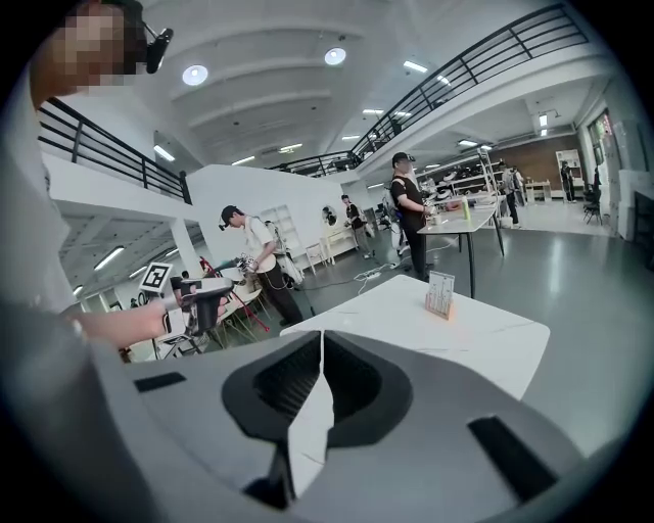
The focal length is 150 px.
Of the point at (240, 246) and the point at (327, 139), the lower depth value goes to the point at (240, 246).
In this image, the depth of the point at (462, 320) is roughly 0.37 m.
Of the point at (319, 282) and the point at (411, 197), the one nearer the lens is the point at (411, 197).
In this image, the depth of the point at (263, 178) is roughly 3.55 m.
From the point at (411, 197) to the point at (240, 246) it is 3.59 m.
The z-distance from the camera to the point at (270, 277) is 1.70 m.
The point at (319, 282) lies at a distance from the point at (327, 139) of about 7.50 m.
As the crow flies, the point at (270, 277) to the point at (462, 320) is 1.70 m.
